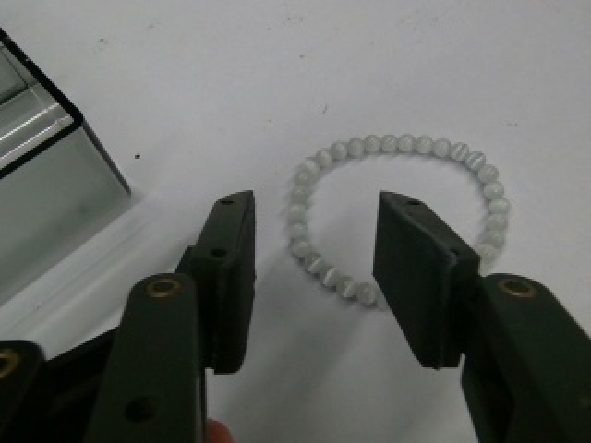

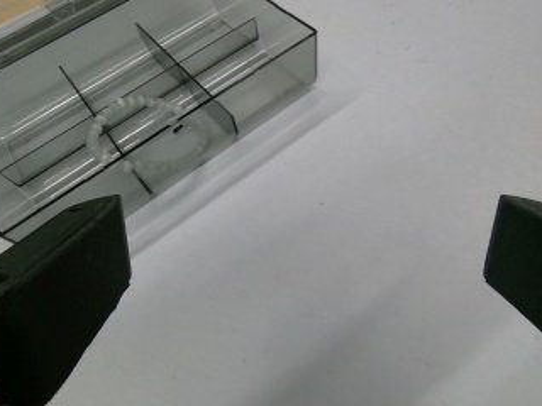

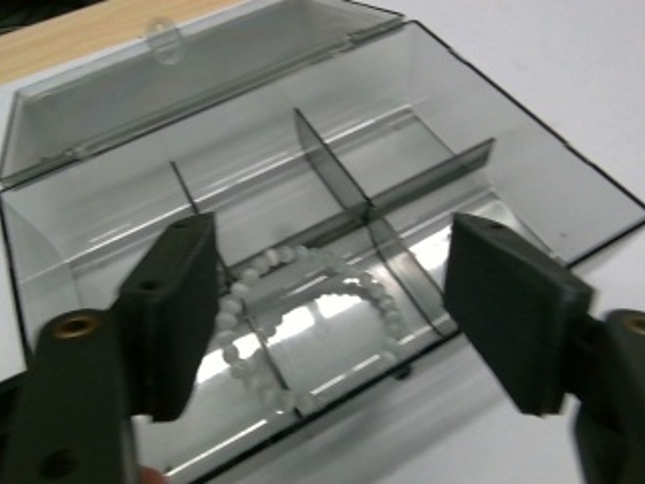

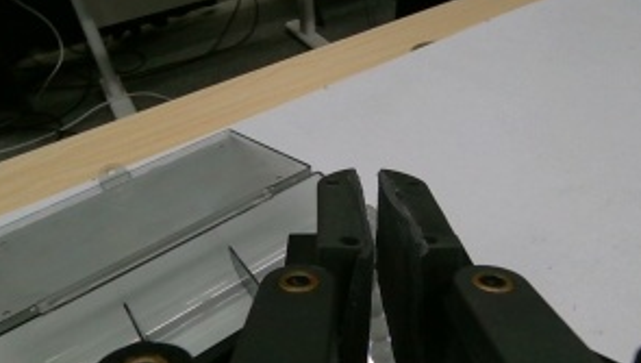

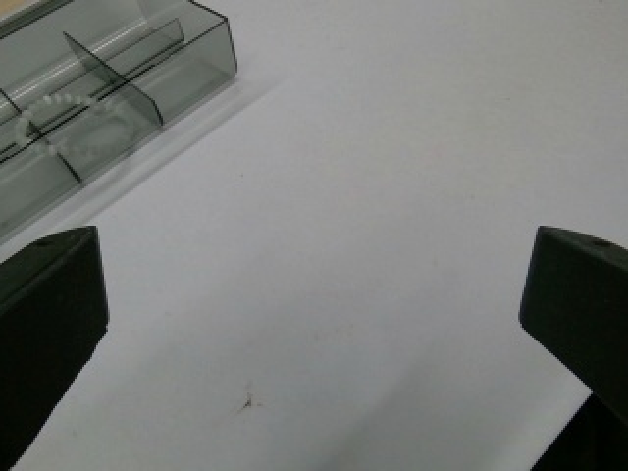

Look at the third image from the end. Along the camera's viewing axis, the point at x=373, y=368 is 0.156 m out.
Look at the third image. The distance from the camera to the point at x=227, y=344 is 0.159 m.
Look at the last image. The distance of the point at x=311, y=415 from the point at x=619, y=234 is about 0.157 m.
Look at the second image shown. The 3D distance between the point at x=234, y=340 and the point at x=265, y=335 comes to 0.014 m.
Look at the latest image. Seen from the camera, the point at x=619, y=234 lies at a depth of 0.199 m.
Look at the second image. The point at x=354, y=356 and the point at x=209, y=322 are 0.067 m apart.
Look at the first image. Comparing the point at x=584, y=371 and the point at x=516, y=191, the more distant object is the point at x=516, y=191.
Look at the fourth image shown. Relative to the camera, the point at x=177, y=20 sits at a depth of 2.016 m.
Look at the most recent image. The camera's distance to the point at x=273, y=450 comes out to 0.159 m.
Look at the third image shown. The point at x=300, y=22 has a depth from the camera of 0.259 m.
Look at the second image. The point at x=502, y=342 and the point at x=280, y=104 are 0.168 m apart.
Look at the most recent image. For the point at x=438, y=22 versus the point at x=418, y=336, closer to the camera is the point at x=418, y=336.
